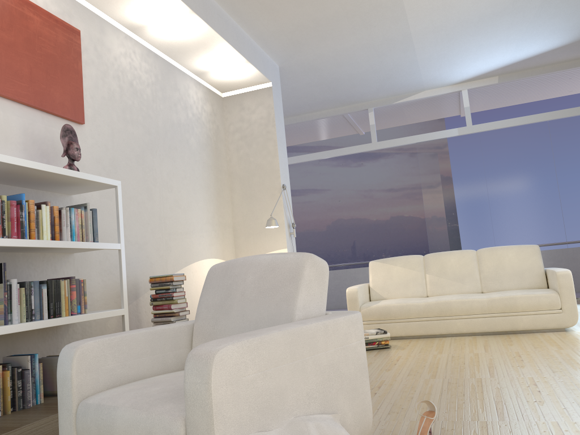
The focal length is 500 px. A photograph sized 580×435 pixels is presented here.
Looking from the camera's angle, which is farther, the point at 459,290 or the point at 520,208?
the point at 520,208

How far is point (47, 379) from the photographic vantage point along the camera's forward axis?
10.0 feet

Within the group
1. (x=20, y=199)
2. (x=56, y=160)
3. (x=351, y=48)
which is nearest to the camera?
(x=20, y=199)

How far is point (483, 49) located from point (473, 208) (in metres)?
2.43

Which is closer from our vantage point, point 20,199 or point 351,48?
point 20,199

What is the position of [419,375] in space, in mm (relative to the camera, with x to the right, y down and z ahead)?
(880, 1073, 3417)

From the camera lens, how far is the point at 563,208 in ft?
24.8

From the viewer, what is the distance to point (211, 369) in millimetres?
1423

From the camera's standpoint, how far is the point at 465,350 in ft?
13.7

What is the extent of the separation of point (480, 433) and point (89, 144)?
3.49m

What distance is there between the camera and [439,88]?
8.28m

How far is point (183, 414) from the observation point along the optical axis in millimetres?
1520

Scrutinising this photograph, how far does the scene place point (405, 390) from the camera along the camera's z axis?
3037 millimetres

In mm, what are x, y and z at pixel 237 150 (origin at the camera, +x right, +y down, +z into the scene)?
(-690, -868, 6548)

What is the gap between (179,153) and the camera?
544 cm

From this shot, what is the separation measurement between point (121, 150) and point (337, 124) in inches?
224

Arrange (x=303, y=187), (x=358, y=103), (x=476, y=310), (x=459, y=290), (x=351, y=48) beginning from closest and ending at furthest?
(x=476, y=310) < (x=459, y=290) < (x=351, y=48) < (x=358, y=103) < (x=303, y=187)

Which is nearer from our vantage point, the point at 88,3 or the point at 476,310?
the point at 88,3

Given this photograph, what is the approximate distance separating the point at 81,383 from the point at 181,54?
14.1 feet

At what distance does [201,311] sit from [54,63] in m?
2.57

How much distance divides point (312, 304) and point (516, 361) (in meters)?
2.27

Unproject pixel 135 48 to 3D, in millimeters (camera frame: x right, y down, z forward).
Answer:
(-1508, -1652, 4909)

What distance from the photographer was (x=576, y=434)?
6.75ft
